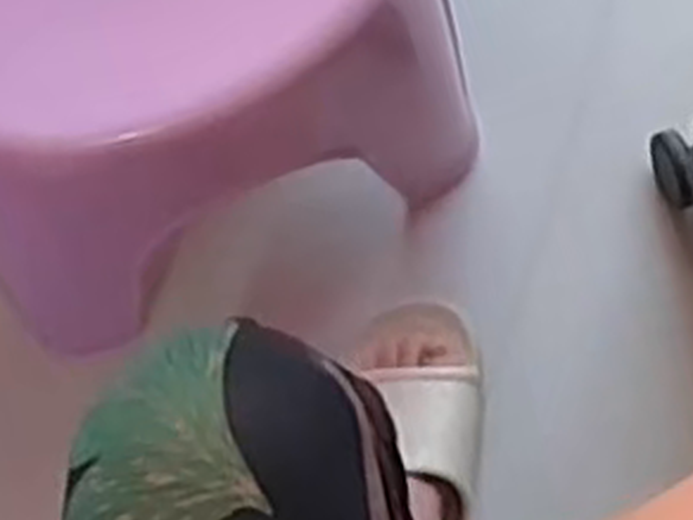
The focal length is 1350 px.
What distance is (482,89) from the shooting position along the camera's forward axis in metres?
0.956

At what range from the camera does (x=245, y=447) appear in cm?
41.3

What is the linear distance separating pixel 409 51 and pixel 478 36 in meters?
0.204

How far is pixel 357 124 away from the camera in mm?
792

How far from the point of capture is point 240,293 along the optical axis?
94.7 centimetres

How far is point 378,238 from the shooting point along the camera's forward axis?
39.17 inches

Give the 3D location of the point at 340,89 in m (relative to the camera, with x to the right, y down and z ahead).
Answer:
(-0.003, -0.095, 0.750)

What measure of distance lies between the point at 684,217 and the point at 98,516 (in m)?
0.604

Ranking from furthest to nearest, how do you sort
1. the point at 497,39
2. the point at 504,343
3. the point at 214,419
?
the point at 497,39
the point at 504,343
the point at 214,419

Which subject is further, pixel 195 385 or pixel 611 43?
pixel 611 43

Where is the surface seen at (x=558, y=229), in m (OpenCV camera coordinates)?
(0.143, -0.021, 0.907)

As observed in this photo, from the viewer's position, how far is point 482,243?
0.909 meters

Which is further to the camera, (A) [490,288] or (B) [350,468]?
(A) [490,288]

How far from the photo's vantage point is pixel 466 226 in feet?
3.010

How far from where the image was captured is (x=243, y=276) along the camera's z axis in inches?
37.27

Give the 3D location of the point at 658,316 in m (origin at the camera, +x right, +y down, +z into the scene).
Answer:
(0.208, 0.038, 0.894)

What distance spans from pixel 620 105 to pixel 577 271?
128mm

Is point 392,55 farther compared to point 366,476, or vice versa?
point 392,55

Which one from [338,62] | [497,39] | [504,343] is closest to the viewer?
[338,62]

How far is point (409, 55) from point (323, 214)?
0.219 m

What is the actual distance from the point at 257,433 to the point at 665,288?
543 millimetres

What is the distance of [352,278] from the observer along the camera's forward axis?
0.990m
